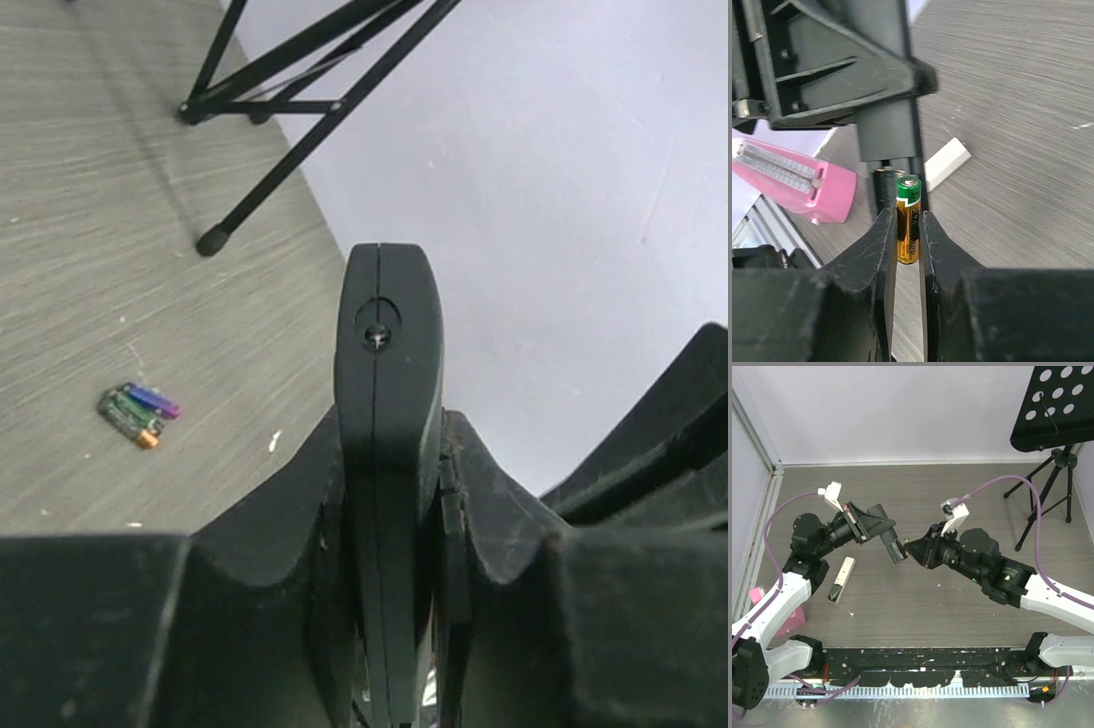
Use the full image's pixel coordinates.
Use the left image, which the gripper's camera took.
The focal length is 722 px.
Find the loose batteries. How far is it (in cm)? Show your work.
Position in the image: (139, 411)
Edges: (107, 392), (161, 429)
Apparent size = sqrt((161 - 107)^2 + (429 - 392)^2) = 65 px
Actual size: about 4.2 cm
Depth = focal length * actual size / apparent size = 722 * 4.2 / 65 = 46.7 cm
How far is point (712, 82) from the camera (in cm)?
71.0
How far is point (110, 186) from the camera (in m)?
0.523
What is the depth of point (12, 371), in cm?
39.6
